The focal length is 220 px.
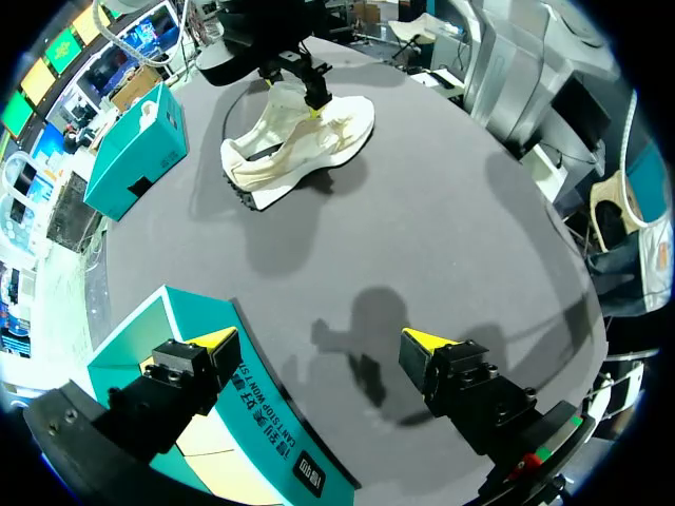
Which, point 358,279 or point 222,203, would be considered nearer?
point 358,279

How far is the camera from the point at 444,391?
0.061m

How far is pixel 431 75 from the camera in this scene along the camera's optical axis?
0.734m

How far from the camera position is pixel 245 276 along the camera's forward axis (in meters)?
0.319

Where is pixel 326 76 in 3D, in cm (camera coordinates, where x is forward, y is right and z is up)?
(46.4, -1.0, 47.4)

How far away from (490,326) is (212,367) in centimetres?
34.3

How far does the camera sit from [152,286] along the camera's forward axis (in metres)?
0.336

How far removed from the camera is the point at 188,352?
6.2cm

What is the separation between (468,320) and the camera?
26.2cm

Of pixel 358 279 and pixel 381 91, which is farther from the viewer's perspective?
pixel 381 91

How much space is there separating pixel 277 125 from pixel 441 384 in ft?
1.249

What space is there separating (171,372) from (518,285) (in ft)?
1.361

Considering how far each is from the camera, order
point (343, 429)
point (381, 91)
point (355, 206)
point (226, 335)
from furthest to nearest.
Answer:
point (381, 91) > point (355, 206) > point (343, 429) > point (226, 335)

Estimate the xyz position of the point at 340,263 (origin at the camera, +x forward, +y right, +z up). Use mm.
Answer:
(310, 14, -15)

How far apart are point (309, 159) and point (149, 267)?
0.386 metres

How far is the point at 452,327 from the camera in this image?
263 mm

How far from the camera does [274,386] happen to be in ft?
0.853

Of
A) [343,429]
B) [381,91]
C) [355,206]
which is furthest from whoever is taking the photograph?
[381,91]

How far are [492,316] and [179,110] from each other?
98.5cm

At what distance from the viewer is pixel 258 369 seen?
0.256 meters

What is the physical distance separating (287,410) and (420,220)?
1.089 ft

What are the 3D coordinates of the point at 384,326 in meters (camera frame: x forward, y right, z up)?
(0.277, 0.071, -0.097)

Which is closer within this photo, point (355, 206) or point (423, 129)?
point (355, 206)
